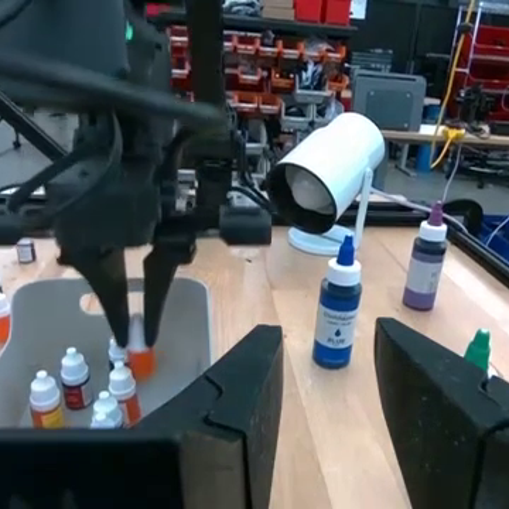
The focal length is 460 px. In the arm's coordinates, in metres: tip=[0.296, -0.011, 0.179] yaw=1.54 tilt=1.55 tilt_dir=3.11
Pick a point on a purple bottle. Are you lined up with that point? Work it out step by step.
Purple bottle: pixel (429, 252)
Spot straight below the gripper: below the image
Error right in the image: about 0.136 m
Error up in the image: about 0.329 m
Image right, in the arm's axes = (cos(yaw), sin(yaw)) = (cos(1.54), sin(1.54)) = (0.031, 1.000)
Image up, in the arm's axes = (-sin(yaw), cos(yaw)) = (-1.000, 0.031)
Move = error right * image right + error up * image up = 0.136 * (0.031, 1.000) + 0.329 * (-1.000, 0.031) = (-0.325, 0.146) m
Goal = tip + move = (0.296, -0.011) + (-0.325, 0.146) = (-0.029, 0.135) m
Distance to move = sqrt((-0.325)^2 + 0.146^2) = 0.356 m
Lined up (within 0.02 m)? 0.356 >= 0.02, so no
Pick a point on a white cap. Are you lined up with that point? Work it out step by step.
White cap: pixel (45, 390)
Spot straight below the gripper: below the image
Error right in the image: about -0.156 m
Error up in the image: about 0.140 m
Image right, in the arm's axes = (cos(yaw), sin(yaw)) = (cos(1.54), sin(1.54)) = (0.031, 1.000)
Image up, in the arm's axes = (-sin(yaw), cos(yaw)) = (-1.000, 0.031)
Move = error right * image right + error up * image up = -0.156 * (0.031, 1.000) + 0.140 * (-1.000, 0.031) = (-0.145, -0.152) m
Goal = tip + move = (0.296, -0.011) + (-0.145, -0.152) = (0.151, -0.163) m
Distance to move = sqrt((-0.145)^2 + (-0.152)^2) = 0.210 m
Lined up (within 0.02 m)? 0.210 >= 0.02, so no
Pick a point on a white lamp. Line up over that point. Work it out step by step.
White lamp: pixel (321, 174)
Spot straight below the gripper: below the image
Error right in the image: about 0.031 m
Error up in the image: about 0.419 m
Image right, in the arm's axes = (cos(yaw), sin(yaw)) = (cos(1.54), sin(1.54)) = (0.031, 1.000)
Image up, in the arm's axes = (-sin(yaw), cos(yaw)) = (-1.000, 0.031)
Move = error right * image right + error up * image up = 0.031 * (0.031, 1.000) + 0.419 * (-1.000, 0.031) = (-0.418, 0.044) m
Goal = tip + move = (0.296, -0.011) + (-0.418, 0.044) = (-0.122, 0.033) m
Distance to move = sqrt((-0.418)^2 + 0.044^2) = 0.420 m
Lined up before the move (within 0.02 m)? 0.420 >= 0.02, so no
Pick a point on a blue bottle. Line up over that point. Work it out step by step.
Blue bottle: pixel (341, 284)
Spot straight below the gripper: below the image
Error right in the image: about 0.036 m
Error up in the image: about 0.226 m
Image right, in the arm's axes = (cos(yaw), sin(yaw)) = (cos(1.54), sin(1.54)) = (0.031, 1.000)
Image up, in the arm's axes = (-sin(yaw), cos(yaw)) = (-1.000, 0.031)
Move = error right * image right + error up * image up = 0.036 * (0.031, 1.000) + 0.226 * (-1.000, 0.031) = (-0.225, 0.043) m
Goal = tip + move = (0.296, -0.011) + (-0.225, 0.043) = (0.071, 0.032) m
Distance to move = sqrt((-0.225)^2 + 0.043^2) = 0.229 m
Lined up before the move (within 0.02 m)? 0.229 >= 0.02, so no
